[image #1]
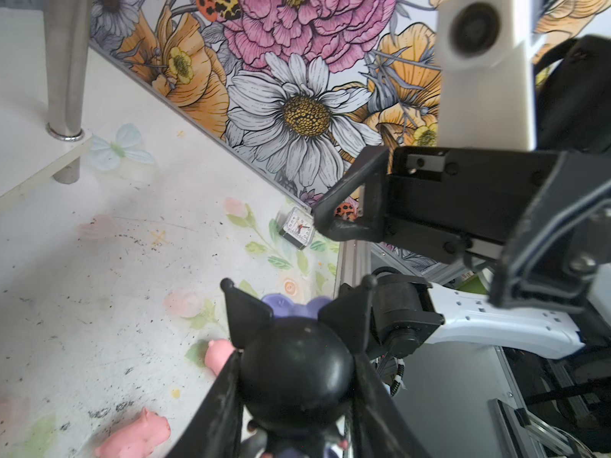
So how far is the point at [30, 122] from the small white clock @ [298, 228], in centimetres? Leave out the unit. 36.9
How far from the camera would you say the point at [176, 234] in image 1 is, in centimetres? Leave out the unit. 35.1
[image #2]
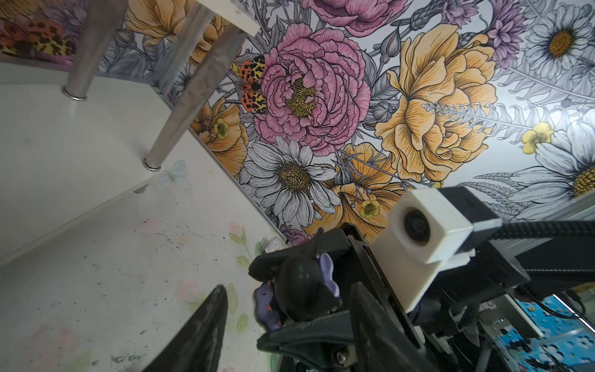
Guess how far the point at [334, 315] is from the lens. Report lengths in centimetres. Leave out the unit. 12.3
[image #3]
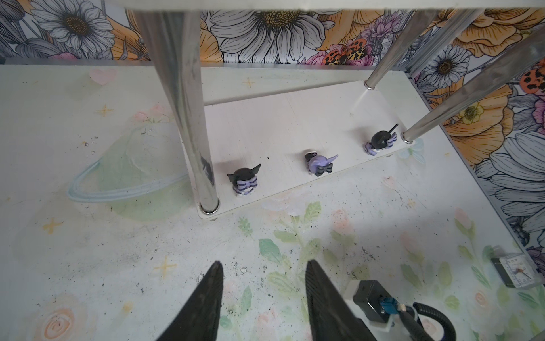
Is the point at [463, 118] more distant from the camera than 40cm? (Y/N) Y
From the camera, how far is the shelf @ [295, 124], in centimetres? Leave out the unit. 39.9
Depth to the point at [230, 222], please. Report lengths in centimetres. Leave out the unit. 35.6
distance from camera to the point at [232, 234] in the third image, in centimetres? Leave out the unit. 34.8
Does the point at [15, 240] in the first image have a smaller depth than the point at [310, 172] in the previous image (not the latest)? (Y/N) Y
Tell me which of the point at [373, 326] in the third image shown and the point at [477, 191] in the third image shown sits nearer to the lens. point at [373, 326] in the third image shown
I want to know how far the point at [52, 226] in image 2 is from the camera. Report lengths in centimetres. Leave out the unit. 23.3
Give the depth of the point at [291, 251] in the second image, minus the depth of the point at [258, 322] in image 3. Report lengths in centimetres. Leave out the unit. -15.3
